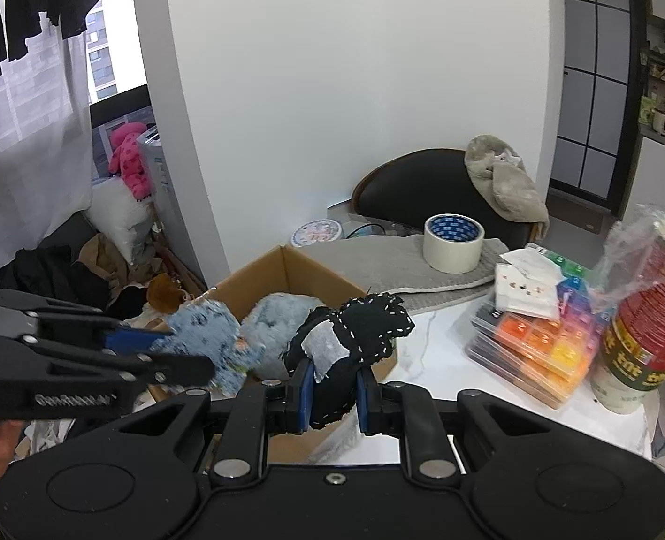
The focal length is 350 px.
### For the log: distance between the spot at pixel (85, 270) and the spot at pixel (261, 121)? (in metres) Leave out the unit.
1.232

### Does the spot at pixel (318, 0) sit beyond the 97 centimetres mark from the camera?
No

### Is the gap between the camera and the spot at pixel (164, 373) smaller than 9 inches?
Yes

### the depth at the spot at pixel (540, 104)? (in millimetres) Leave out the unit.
654

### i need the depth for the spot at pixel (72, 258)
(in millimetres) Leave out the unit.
1404

